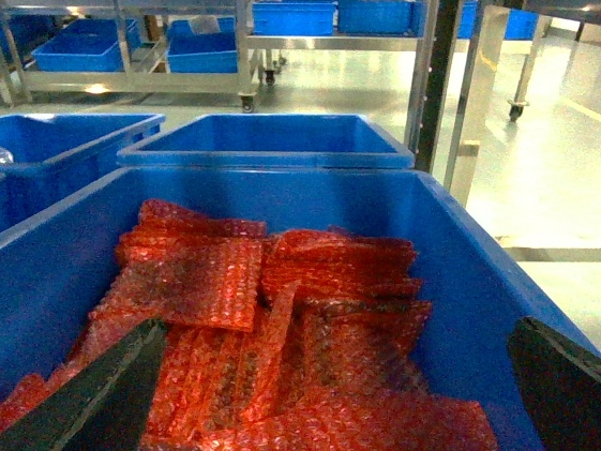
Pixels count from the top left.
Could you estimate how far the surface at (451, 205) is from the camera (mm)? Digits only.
384
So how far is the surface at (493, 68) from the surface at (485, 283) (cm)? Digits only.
53.2
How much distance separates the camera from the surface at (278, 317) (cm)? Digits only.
33.5
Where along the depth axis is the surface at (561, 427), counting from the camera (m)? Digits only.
0.084
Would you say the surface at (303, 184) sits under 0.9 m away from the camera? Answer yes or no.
yes
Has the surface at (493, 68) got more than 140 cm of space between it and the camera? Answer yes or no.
no
